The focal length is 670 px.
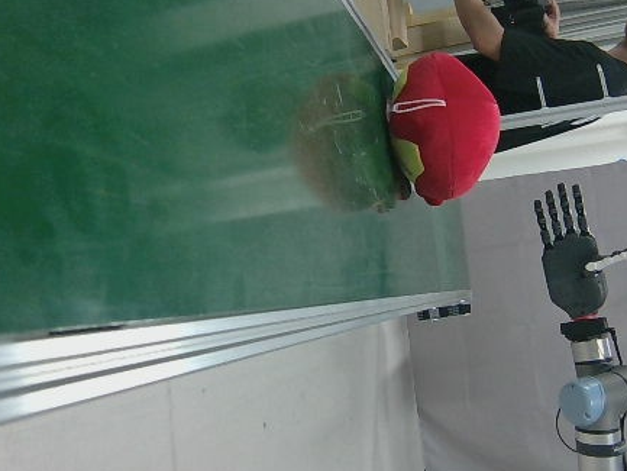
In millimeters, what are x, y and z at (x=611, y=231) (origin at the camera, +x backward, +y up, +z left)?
(-1517, 10, -695)

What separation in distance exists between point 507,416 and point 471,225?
47.4cm

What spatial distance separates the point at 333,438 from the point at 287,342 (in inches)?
29.44

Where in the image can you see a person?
(585, 65)

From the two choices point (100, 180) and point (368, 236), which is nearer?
point (100, 180)

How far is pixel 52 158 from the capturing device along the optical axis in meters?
0.178

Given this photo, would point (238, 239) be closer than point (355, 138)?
Yes

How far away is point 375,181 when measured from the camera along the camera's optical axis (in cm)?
58.8

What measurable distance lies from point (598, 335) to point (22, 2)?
1.177 metres

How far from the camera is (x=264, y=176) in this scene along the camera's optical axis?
12.71 inches

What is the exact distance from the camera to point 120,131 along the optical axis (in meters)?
0.210

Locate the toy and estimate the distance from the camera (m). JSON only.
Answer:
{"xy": [571, 260], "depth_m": 1.219}

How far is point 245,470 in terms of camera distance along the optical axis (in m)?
0.736

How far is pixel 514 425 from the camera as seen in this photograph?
1604mm

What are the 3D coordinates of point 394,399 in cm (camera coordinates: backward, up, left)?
(-145.1, -35.6, -17.7)

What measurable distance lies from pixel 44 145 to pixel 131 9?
72 mm

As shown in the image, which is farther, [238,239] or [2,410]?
[238,239]

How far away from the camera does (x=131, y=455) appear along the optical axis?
1.788 ft

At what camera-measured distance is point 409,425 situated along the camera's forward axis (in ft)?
5.161
